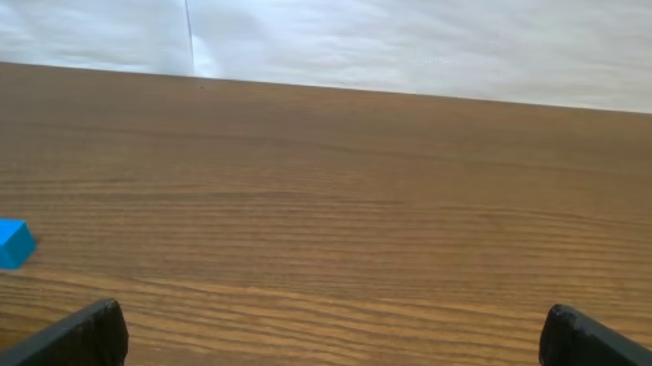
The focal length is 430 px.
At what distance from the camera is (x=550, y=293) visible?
319 mm

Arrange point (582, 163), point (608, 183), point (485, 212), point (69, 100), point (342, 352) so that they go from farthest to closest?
point (69, 100)
point (582, 163)
point (608, 183)
point (485, 212)
point (342, 352)

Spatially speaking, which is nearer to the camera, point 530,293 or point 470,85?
point 530,293

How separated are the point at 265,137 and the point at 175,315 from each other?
0.829ft

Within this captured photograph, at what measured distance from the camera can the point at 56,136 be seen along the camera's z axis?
0.476m

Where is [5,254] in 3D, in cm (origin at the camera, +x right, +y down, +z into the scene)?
(-23.4, 5.3, 31.1)

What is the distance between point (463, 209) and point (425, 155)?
3.83 inches

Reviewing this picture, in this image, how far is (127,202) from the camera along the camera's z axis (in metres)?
0.387

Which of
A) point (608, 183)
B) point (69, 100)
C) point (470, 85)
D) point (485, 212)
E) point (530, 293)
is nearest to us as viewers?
point (530, 293)

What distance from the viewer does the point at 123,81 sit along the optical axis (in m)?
0.601

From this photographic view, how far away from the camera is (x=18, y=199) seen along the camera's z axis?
383mm

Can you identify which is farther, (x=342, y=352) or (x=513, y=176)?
(x=513, y=176)

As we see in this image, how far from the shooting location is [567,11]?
0.539 meters

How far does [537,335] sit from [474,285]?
5.4cm

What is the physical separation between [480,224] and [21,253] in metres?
0.375

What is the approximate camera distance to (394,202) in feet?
1.321

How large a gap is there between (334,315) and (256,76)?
42.8 cm

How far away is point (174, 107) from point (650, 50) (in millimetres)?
623

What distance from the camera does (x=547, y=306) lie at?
309mm

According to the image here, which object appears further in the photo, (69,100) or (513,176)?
(69,100)

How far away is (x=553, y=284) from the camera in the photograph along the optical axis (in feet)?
1.075

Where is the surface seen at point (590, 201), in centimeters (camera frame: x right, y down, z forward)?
(26.3, 1.8, 42.0)

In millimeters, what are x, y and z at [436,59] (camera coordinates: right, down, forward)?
(152, -171, 590)
